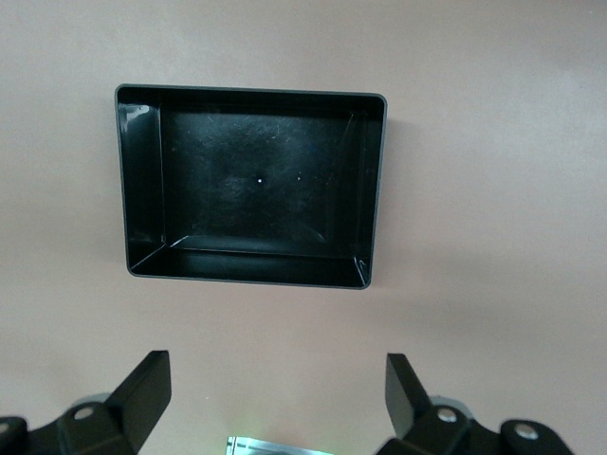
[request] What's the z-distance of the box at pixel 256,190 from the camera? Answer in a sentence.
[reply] The box at pixel 256,190 is at a depth of 54.8 centimetres.
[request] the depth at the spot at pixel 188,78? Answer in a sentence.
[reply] Seen from the camera, the spot at pixel 188,78 lies at a depth of 51.7 centimetres.
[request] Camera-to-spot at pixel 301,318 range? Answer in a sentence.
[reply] Measured from the camera, the spot at pixel 301,318 is 59.1 centimetres away.
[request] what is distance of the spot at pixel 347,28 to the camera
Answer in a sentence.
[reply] The z-distance from the camera to the spot at pixel 347,28 is 49.3 centimetres.
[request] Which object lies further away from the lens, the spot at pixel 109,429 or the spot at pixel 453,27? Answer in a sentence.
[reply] Comparing the spot at pixel 109,429 with the spot at pixel 453,27, the object at greater depth is the spot at pixel 453,27.
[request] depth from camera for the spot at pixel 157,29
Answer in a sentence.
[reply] The camera is separated from the spot at pixel 157,29 by 50.4 centimetres.
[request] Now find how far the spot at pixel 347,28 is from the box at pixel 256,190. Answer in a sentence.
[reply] The actual distance between the box at pixel 256,190 and the spot at pixel 347,28 is close to 25.5 centimetres.
